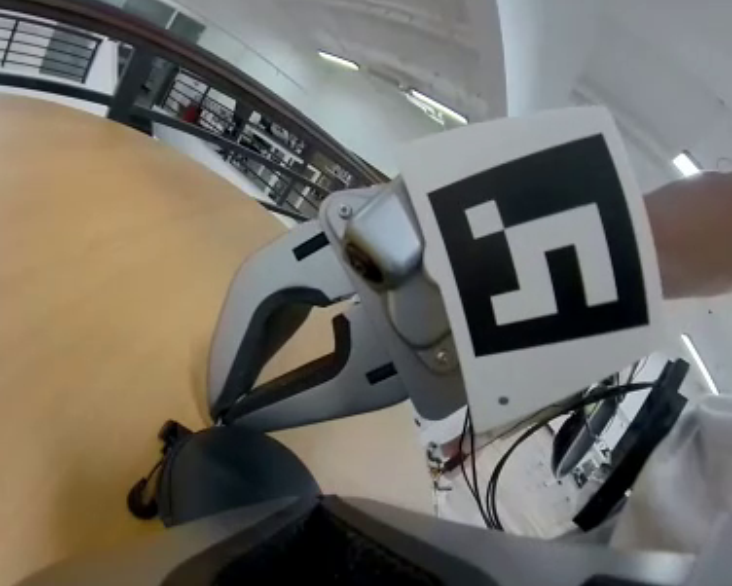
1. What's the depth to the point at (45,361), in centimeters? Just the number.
9.9
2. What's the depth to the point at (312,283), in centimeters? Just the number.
13.1
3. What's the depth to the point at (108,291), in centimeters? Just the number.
16.6
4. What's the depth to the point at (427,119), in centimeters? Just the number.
530.5
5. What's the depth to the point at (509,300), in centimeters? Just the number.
8.7
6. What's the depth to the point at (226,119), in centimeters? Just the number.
410.7
